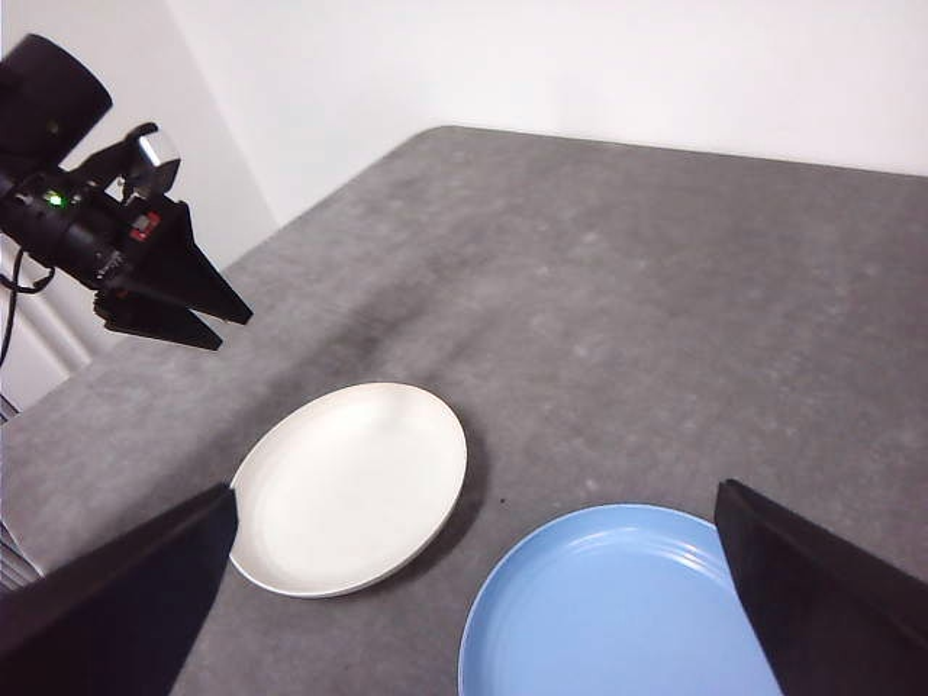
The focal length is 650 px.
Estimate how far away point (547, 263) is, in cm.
70.5
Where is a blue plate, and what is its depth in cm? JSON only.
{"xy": [614, 601], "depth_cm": 41.2}
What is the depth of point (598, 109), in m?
0.856
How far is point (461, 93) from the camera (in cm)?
97.5
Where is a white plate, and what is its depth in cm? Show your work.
Pixel: (353, 482)
Edge pixels: (234, 564), (455, 417)
Span in pixels = √((455 − 234)² + (564 − 417)²) = 265 px
True span ≈ 19.8 cm
Depth = focal length × true span / span in pixels = 650 × 19.8 / 265 = 48.6 cm
